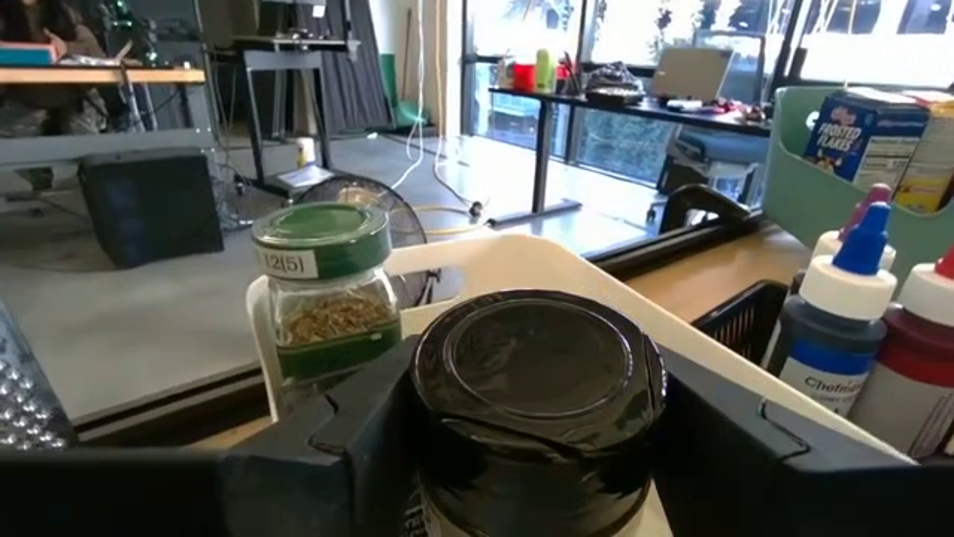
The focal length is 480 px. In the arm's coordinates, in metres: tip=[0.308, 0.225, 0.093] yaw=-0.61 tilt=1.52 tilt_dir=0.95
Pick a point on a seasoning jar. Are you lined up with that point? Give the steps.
Seasoning jar: pixel (322, 240)
Spot straight below the gripper: (526, 357)
Offset right in the picture ≈ -0.060 m
Offset up in the picture ≈ 0.048 m
Picture right, in the arm's axes = (cos(yaw), sin(yaw)) = (cos(-0.61), sin(-0.61)) = (0.820, -0.573)
Picture up, in the arm's axes = (-sin(yaw), cos(yaw)) = (0.573, 0.820)
Move = offset right × picture right + offset up × picture up = -0.060 × (0.820, -0.573) + 0.048 × (0.573, 0.820) = (-0.022, 0.074) m
Target = tip + move = (0.308, 0.225) + (-0.022, 0.074) = (0.286, 0.299) m
Distance to move = √((-0.022)² + 0.074²) = 0.077 m
Lined up (within 0.02 m)? 0.077 ≥ 0.02, so no
